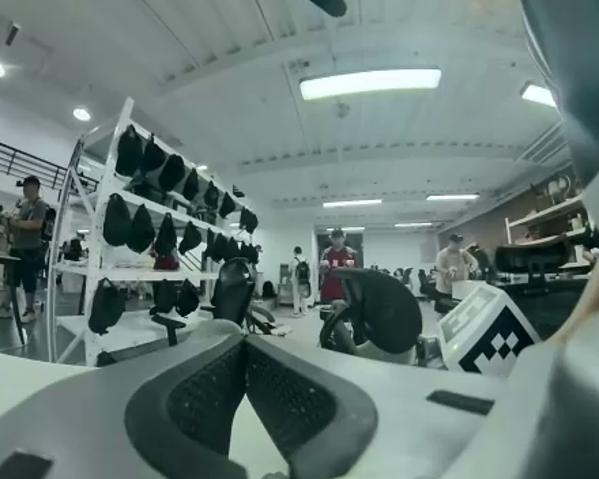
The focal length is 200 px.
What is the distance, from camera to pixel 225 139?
108.12 inches

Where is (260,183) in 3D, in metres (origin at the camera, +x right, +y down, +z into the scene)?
(-0.808, -1.232, 4.318)

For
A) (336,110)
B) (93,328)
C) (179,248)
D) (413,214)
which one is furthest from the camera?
(413,214)

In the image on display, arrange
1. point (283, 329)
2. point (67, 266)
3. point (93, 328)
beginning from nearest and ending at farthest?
point (93, 328) → point (67, 266) → point (283, 329)

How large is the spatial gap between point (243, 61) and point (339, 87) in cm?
85.5

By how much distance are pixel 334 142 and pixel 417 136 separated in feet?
4.166

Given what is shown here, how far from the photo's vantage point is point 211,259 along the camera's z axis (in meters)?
1.743

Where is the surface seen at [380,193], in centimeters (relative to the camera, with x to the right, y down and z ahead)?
(205.0, -111.5, 517.3)

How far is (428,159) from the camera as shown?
3.509 meters

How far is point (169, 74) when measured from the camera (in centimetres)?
144.1

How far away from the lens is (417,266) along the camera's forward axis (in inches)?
259.01

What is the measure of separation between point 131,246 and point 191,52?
1.818 metres

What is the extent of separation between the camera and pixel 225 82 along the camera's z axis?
173.1 cm

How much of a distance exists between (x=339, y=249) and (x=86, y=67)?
11.765ft

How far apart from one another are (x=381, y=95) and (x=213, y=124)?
2.127 metres

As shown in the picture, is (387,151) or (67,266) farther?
(387,151)

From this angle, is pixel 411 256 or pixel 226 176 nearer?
pixel 226 176

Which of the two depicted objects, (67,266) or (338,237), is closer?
(67,266)

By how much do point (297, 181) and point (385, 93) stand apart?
2.593m

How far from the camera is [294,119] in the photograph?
2.459 metres

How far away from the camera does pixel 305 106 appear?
2251mm

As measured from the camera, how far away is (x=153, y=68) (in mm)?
1309

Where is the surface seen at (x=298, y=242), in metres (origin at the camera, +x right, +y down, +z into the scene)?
(-0.012, 0.094, 5.694)
